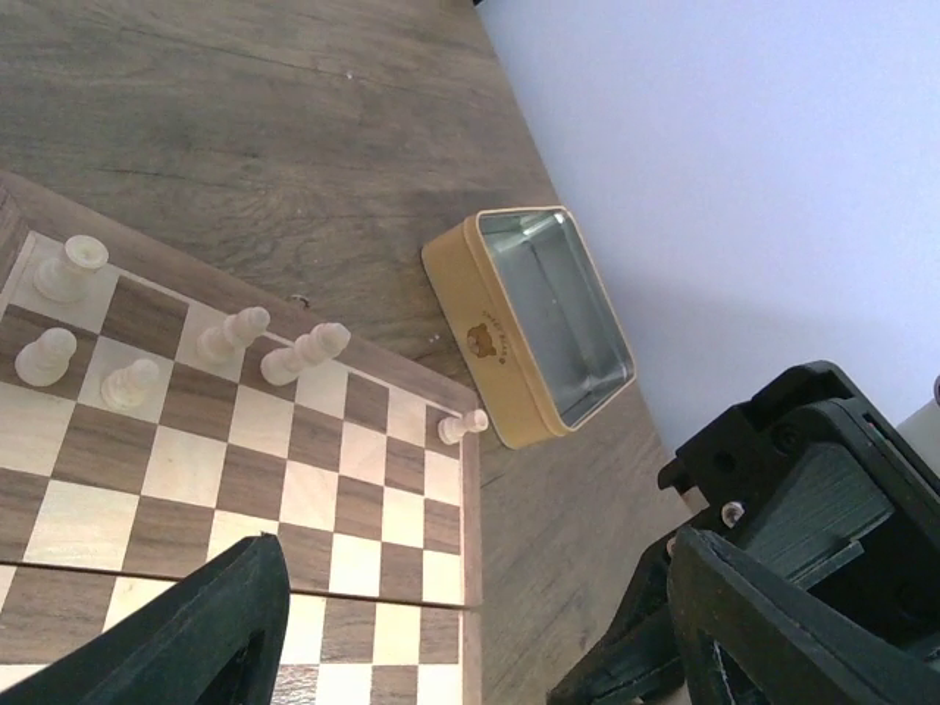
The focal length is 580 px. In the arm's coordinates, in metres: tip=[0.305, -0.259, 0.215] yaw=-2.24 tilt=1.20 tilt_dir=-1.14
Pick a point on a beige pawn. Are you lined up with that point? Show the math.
Beige pawn: pixel (221, 341)
Where the gripper would land if lowered vertically: (86, 638)
Error right in the image ≈ 0.012 m
Error up in the image ≈ 0.118 m
Image right, in the arm's axes = (cos(yaw), sin(yaw)) = (cos(-2.24), sin(-2.24)) = (-0.620, -0.784)
Image up, in the arm's axes = (-sin(yaw), cos(yaw)) = (0.784, -0.620)
Move = error right × image right + error up × image up = 0.012 × (-0.620, -0.784) + 0.118 × (0.784, -0.620) = (0.085, -0.083) m
Target = tip + move = (0.305, -0.259) + (0.085, -0.083) = (0.390, -0.342) m
Length of the move = √(0.085² + (-0.083)²) = 0.119 m
Lined up (within 0.02 m)? 0.119 ≥ 0.02, so no
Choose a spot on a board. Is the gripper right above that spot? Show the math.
Board: pixel (331, 461)
Where the gripper would land if lowered vertically: (86, 638)
Error right in the image ≈ 0.089 m
Error up in the image ≈ 0.088 m
Image right, in the arm's axes = (cos(yaw), sin(yaw)) = (cos(-2.24), sin(-2.24)) = (-0.620, -0.784)
Image up, in the arm's axes = (-sin(yaw), cos(yaw)) = (0.784, -0.620)
Move = error right × image right + error up × image up = 0.089 × (-0.620, -0.784) + 0.088 × (0.784, -0.620) = (0.014, -0.124) m
Target = tip + move = (0.305, -0.259) + (0.014, -0.124) = (0.319, -0.383) m
Length of the move = √(0.014² + (-0.124)²) = 0.125 m
Lined up (within 0.02 m)? 0.125 ≥ 0.02, so no
